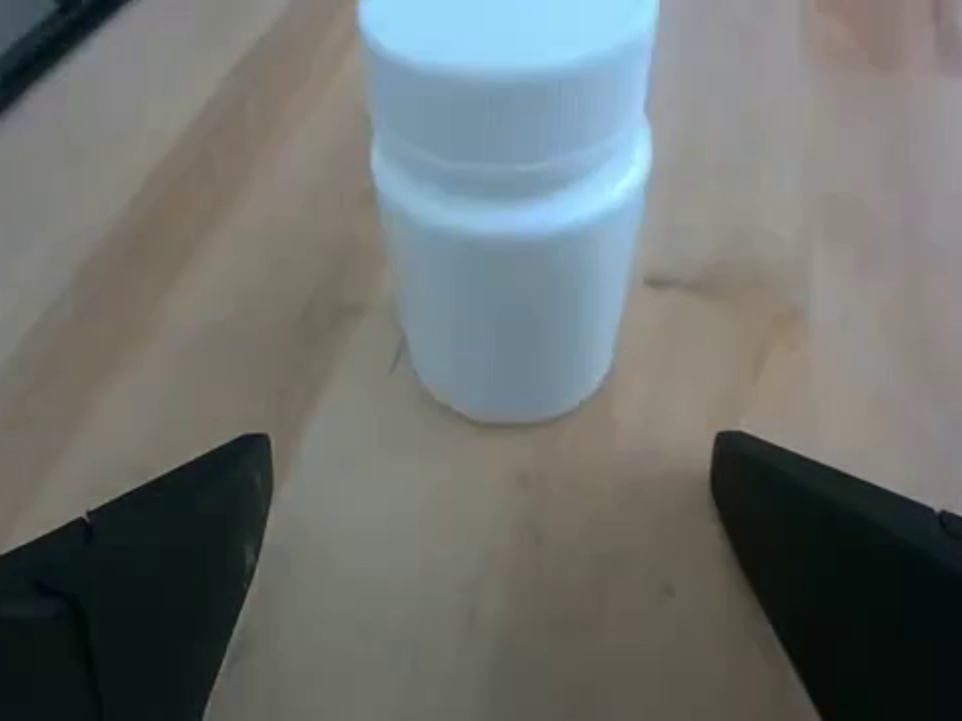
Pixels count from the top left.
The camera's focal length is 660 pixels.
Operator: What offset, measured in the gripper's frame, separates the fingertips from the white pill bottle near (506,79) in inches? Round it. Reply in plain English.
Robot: 0 inches left, 2 inches up and 1 inch back to get there.
